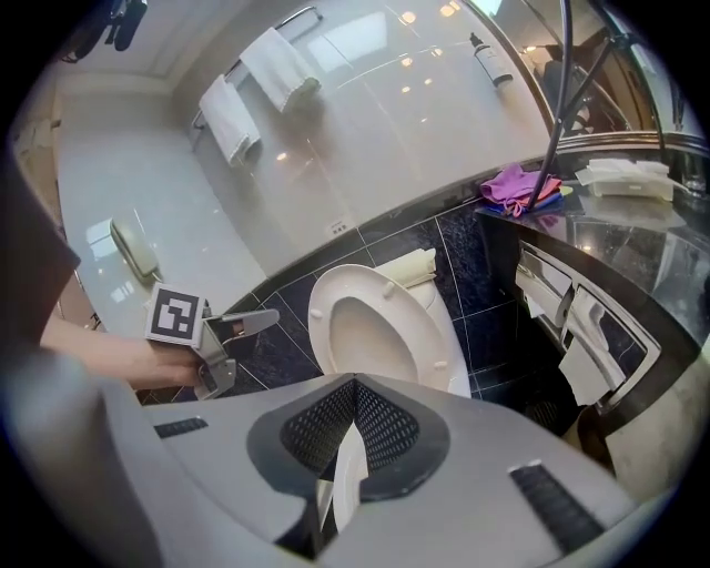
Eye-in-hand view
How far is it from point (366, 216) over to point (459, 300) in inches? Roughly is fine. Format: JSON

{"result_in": 17}

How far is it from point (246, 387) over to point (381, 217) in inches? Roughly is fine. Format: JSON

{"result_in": 28}

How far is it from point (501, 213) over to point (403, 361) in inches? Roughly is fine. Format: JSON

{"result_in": 17}

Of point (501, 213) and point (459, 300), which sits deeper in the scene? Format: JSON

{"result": "point (459, 300)"}

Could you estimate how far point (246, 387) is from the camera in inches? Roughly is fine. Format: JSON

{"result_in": 18}

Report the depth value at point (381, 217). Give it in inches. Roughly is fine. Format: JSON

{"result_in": 19}

